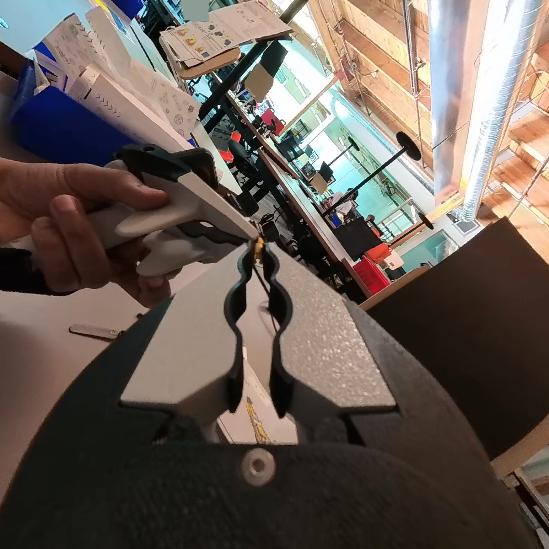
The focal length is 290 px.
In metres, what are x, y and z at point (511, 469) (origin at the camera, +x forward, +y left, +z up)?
(0.477, -0.369, -0.304)

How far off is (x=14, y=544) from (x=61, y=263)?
165 mm

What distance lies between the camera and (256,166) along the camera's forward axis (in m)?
3.093

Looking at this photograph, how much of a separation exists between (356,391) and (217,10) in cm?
152.7

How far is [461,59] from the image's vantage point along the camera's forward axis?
9.704 feet

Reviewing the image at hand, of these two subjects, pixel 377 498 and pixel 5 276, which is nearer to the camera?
pixel 377 498

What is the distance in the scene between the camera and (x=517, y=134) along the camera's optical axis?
381.3 centimetres

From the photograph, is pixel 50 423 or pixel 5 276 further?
pixel 5 276

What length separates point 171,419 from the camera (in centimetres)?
6.1

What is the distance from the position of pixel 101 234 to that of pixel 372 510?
0.198 m

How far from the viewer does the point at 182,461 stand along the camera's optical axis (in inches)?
1.98

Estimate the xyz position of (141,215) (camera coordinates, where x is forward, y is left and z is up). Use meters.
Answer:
(0.164, 0.079, 0.035)

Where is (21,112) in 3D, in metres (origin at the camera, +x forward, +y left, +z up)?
(0.325, 0.308, 0.197)

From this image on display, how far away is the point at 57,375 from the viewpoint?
0.241m

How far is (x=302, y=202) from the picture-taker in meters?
2.293

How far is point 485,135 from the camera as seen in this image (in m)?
3.484

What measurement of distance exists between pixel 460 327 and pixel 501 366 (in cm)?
8.7

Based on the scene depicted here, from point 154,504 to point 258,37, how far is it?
133.5 centimetres

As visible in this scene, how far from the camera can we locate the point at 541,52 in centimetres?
275.5
